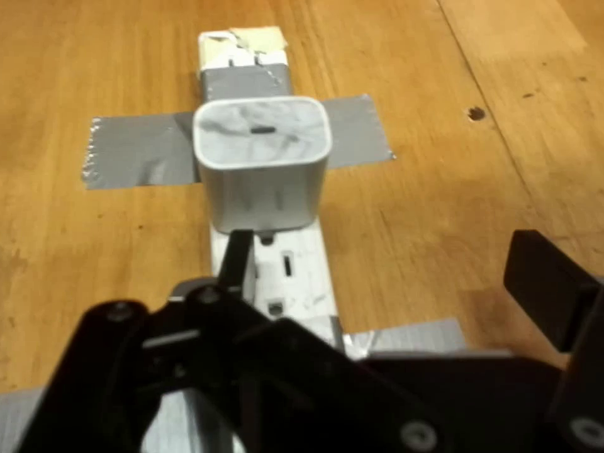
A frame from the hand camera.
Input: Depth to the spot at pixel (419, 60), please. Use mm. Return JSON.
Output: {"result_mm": 273}
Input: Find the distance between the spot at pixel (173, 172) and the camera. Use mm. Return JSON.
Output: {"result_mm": 229}
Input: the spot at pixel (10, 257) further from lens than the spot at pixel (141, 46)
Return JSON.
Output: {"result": false}
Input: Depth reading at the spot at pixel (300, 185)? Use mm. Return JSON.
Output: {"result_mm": 153}
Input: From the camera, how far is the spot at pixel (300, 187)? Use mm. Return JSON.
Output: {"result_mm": 154}
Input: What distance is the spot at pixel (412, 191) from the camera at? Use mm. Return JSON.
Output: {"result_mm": 225}
